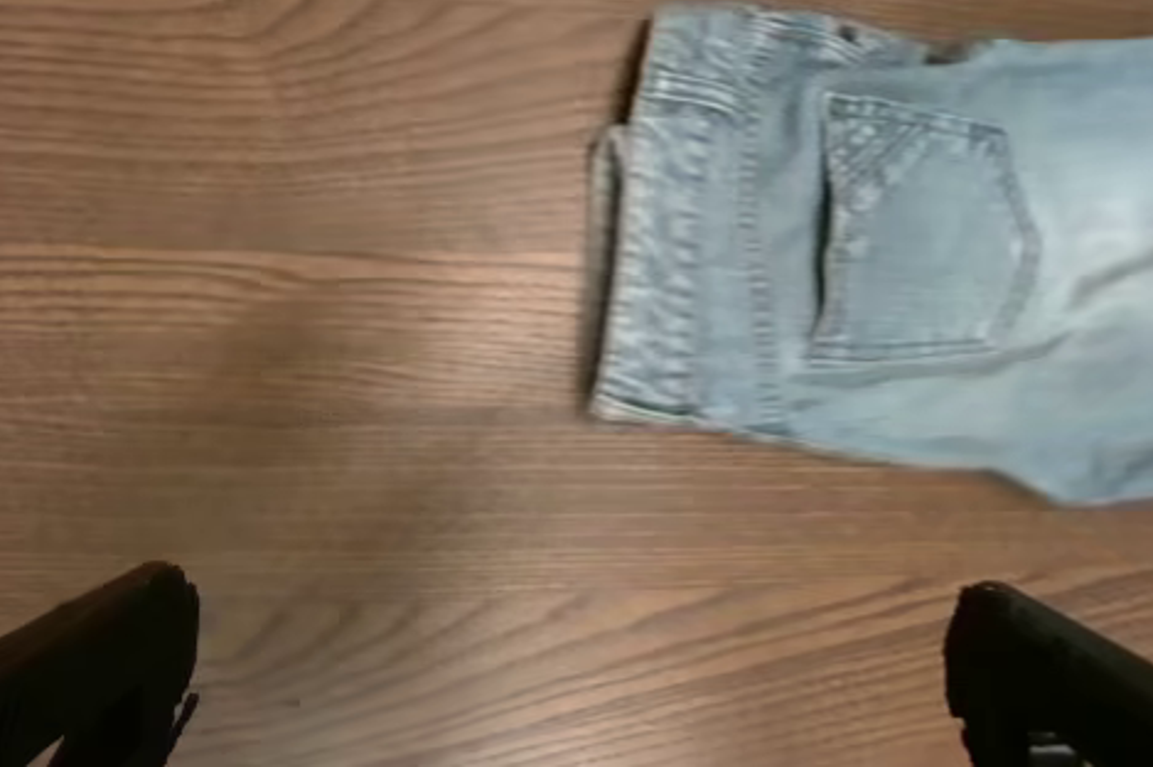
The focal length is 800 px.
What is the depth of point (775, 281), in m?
0.40
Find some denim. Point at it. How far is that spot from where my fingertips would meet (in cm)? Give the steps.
Where the fingertips would meet: at (571, 609), depth ≈ 9.5 cm
Denim: at (987, 254), depth ≈ 41.0 cm
Ahead = object depth − fingertip depth = 41.0 − 9.5 = 31.5 cm
Right of the fingertips ≈ 21.1 cm
Down from the fingertips ≈ -7.1 cm
Total distance = √(ahead² + right² + down²) = √(31.5² + 21.1² + (-7.1)²) = 38.6 cm
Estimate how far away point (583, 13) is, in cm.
39.3
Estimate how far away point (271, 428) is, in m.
0.36
